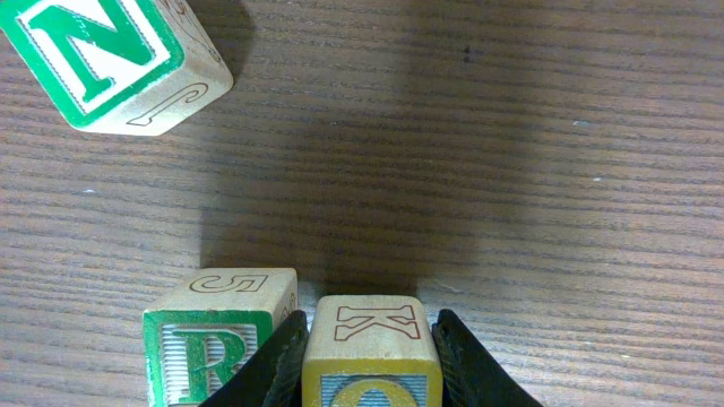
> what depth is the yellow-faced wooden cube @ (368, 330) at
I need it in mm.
approx. 83 mm
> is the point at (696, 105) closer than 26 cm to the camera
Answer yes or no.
yes
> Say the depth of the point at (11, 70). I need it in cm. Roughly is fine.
approx. 10 cm
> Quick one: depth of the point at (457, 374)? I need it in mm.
approx. 67 mm
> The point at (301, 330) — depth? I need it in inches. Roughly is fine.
approx. 3 in
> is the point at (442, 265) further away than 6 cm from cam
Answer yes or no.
yes
